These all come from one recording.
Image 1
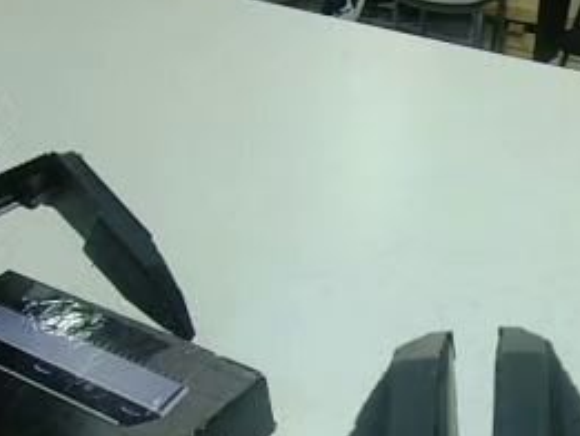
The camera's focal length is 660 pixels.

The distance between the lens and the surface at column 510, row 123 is 0.502 meters.
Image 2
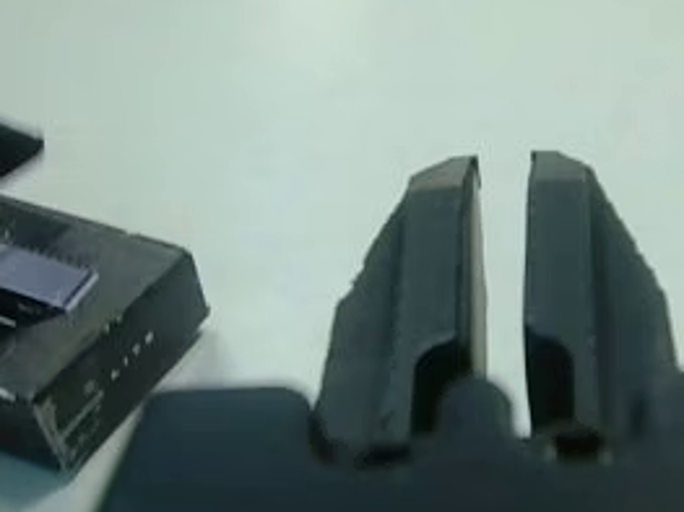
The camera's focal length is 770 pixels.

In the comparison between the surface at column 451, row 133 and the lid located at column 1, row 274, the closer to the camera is the lid located at column 1, row 274.
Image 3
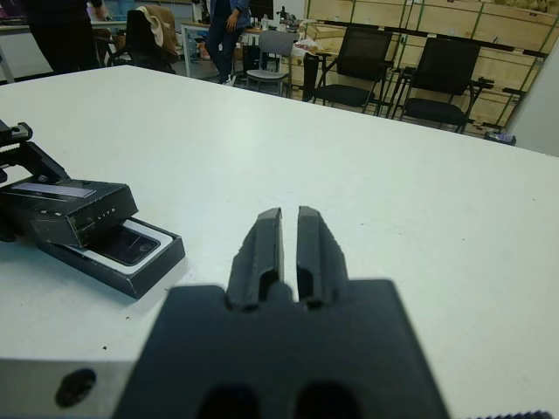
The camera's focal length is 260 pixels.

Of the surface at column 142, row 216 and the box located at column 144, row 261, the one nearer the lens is the box located at column 144, row 261.
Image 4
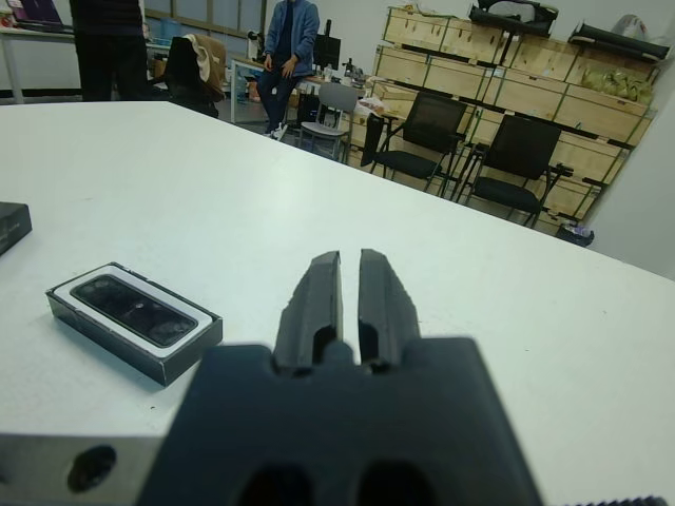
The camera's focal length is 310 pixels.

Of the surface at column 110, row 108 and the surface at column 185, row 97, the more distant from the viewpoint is the surface at column 185, row 97.
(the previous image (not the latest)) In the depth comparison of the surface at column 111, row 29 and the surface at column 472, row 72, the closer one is the surface at column 472, row 72.
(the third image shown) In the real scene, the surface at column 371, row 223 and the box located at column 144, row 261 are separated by 0.215 meters, point to point.
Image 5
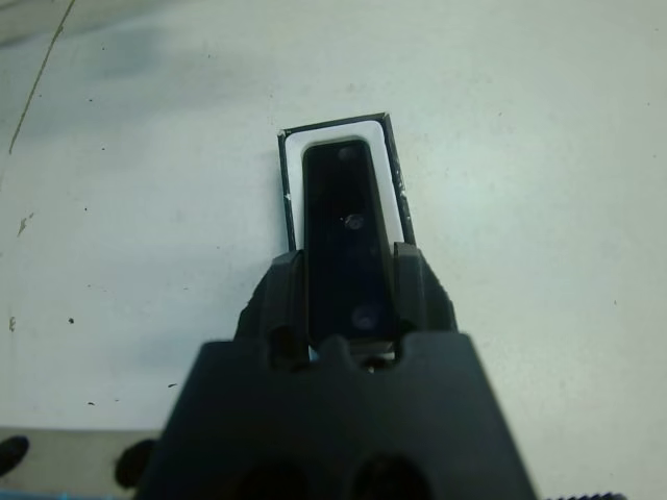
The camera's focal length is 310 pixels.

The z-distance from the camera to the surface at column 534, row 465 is 0.126 meters.
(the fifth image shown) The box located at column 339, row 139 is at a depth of 0.129 meters.
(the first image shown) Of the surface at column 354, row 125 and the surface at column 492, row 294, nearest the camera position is the surface at column 492, row 294.
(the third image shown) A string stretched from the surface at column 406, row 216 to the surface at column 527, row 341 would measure 0.150 meters.
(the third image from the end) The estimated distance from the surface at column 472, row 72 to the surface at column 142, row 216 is 3.002 meters.
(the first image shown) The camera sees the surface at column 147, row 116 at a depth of 0.514 meters.
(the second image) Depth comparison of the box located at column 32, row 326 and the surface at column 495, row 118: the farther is the surface at column 495, row 118.
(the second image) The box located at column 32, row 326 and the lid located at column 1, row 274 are 0.022 meters apart.
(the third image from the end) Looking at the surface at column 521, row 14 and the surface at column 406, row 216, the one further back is the surface at column 521, row 14.
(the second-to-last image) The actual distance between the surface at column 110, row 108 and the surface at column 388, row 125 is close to 2.340 meters.
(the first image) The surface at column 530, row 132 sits 0.487 meters from the camera.
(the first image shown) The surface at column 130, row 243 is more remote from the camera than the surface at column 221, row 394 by 0.048 meters.
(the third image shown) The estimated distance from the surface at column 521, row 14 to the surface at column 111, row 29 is 4.145 meters.
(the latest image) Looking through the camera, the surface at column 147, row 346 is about 0.141 meters away.
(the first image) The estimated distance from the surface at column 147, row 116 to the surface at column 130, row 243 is 0.274 meters.
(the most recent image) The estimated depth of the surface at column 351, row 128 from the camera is 0.130 meters.
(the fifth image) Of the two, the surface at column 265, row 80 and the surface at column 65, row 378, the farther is the surface at column 265, row 80.
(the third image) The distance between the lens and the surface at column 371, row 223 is 0.278 meters.
